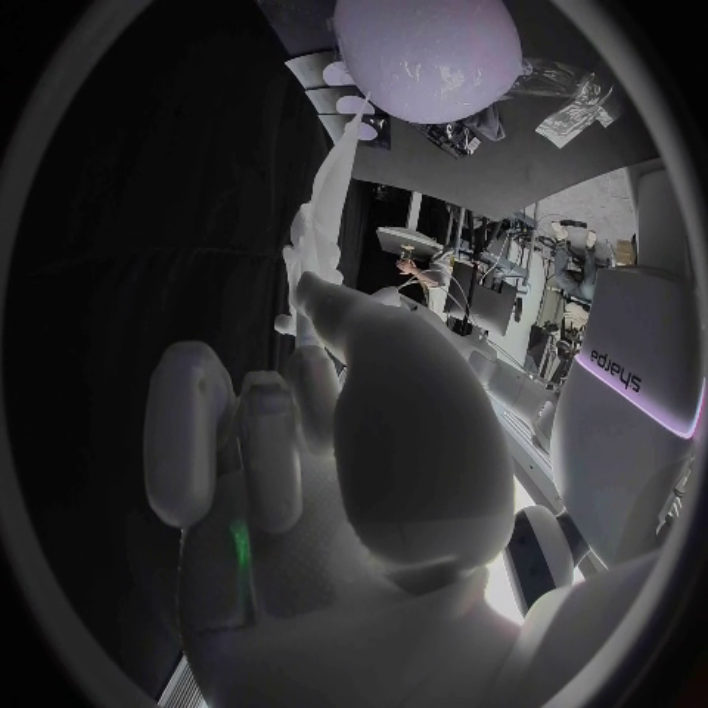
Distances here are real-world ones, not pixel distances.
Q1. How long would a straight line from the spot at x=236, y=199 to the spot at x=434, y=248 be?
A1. 1.473 metres

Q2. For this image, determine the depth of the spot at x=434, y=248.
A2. 1.477 metres

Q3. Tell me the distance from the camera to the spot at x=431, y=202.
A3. 1.603 metres

